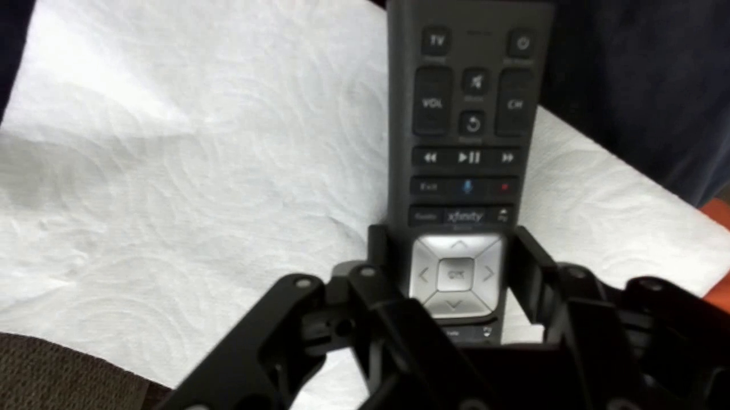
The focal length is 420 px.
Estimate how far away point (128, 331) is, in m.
0.166
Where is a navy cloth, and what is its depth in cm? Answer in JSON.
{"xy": [637, 81], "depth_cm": 18.3}
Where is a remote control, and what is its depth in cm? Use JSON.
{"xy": [467, 44], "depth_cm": 13.3}
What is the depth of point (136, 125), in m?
0.150
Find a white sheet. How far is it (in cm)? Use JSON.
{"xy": [194, 141], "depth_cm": 15.3}
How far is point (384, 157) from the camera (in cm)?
15.9
